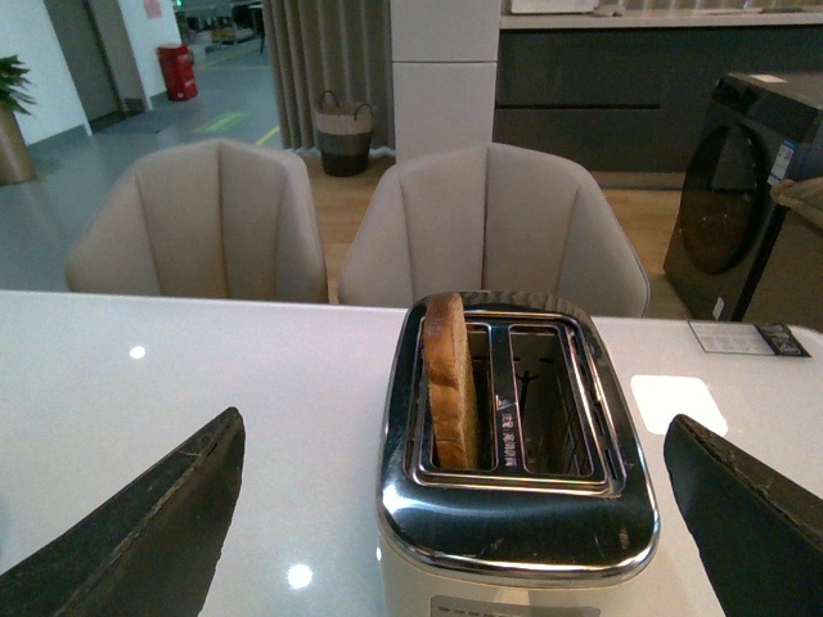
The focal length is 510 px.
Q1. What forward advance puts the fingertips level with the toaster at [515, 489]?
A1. It's 11.3 cm.

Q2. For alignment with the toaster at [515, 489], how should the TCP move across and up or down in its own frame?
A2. It's 4.7 cm to the right and 14.7 cm down.

